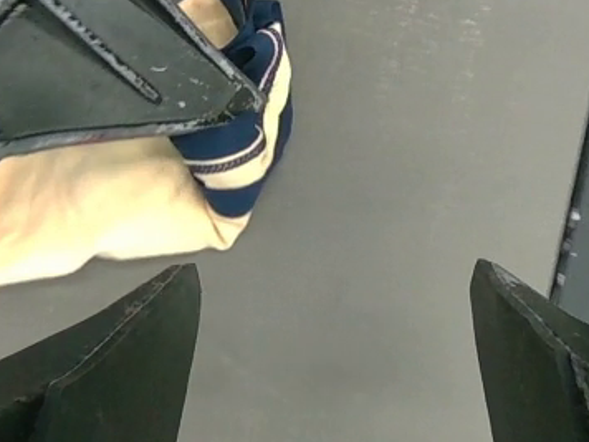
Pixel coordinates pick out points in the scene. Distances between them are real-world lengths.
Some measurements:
Input: Straight-line distance, the point at x=333, y=406 to the point at x=573, y=7?
Output: Around 6 inches.
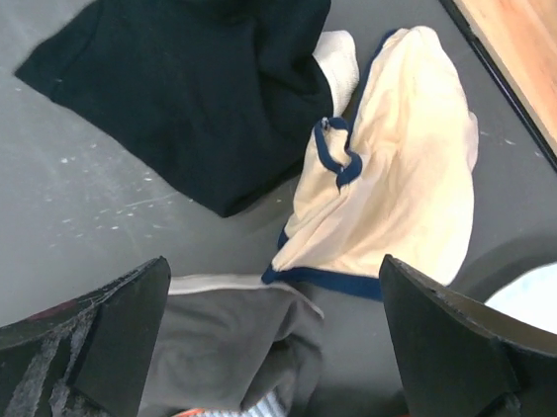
Input: Straight-line distance, the point at x=500, y=166 to the point at x=220, y=155?
Output: Around 9 inches.
